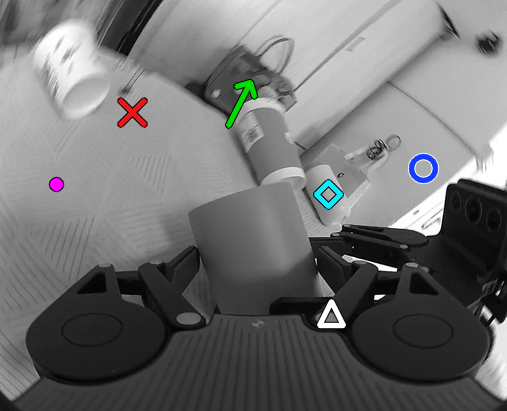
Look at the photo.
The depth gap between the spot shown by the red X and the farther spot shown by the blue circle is 55 cm.
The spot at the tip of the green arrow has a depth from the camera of 73 cm.
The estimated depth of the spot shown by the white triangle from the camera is 6 cm.
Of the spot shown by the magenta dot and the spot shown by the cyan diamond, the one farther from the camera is the spot shown by the cyan diamond.
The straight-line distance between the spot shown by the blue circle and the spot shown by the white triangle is 97 cm.
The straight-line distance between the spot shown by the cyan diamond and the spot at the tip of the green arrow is 52 cm.
